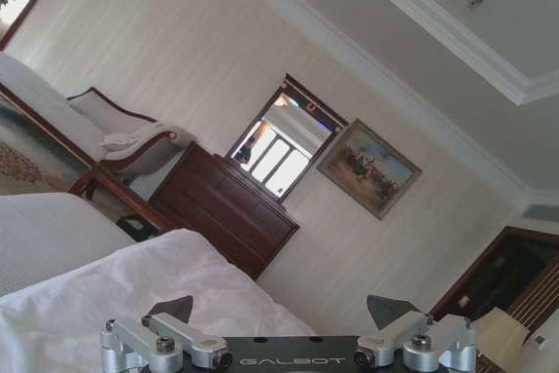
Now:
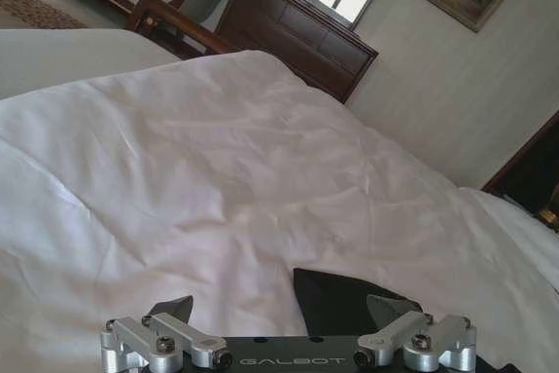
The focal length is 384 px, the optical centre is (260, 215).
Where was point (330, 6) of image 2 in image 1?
[261, 181]
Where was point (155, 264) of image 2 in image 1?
out of view
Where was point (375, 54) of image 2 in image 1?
[297, 226]
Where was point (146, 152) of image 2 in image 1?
out of view
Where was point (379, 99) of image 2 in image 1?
[300, 263]
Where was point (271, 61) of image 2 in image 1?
[194, 241]
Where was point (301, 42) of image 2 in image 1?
[234, 208]
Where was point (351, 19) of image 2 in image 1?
[279, 195]
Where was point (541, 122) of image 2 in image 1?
[435, 300]
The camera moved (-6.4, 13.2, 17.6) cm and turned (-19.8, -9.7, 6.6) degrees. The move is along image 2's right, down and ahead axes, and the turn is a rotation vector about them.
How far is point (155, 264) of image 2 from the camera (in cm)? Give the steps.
Same point in image 1: out of view, so can't triangulate
Estimated depth ≈ 33.7 cm
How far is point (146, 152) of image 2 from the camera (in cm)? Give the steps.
Same point in image 1: out of view, so can't triangulate
Estimated depth ≈ 40.2 cm
